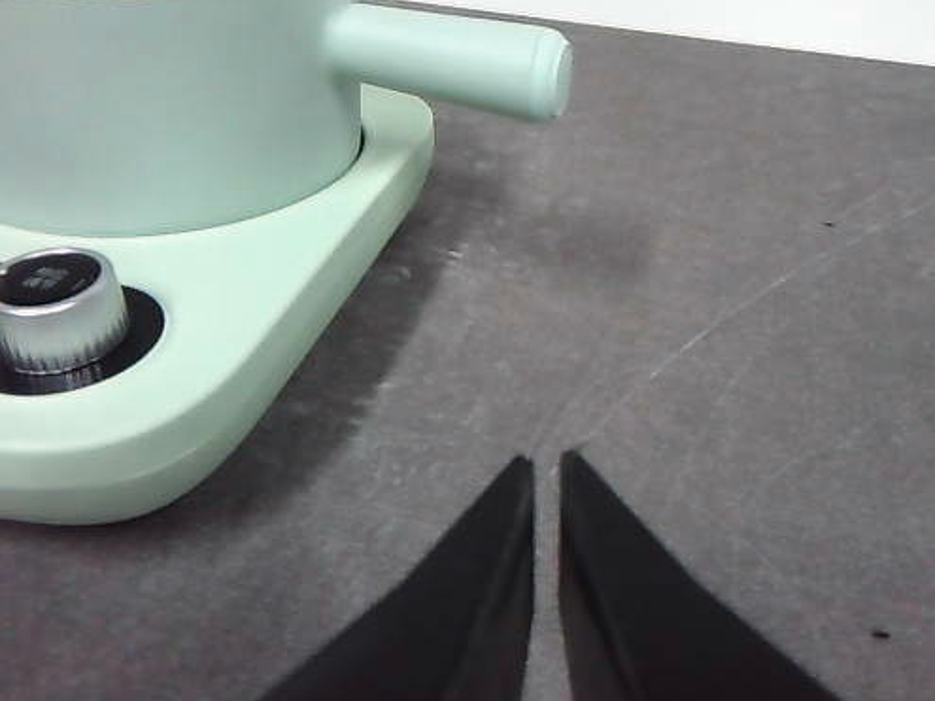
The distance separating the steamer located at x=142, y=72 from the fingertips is 20cm.
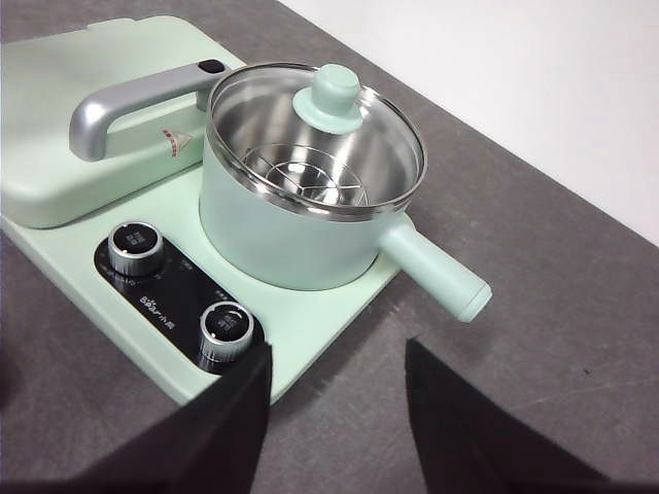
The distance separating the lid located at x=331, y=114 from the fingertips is 21cm.
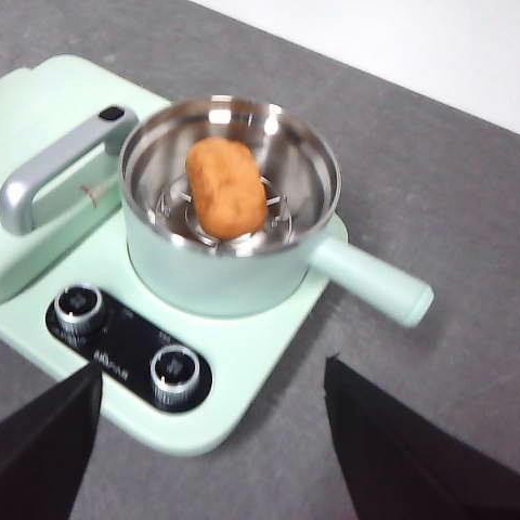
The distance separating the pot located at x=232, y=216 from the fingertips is 22cm.
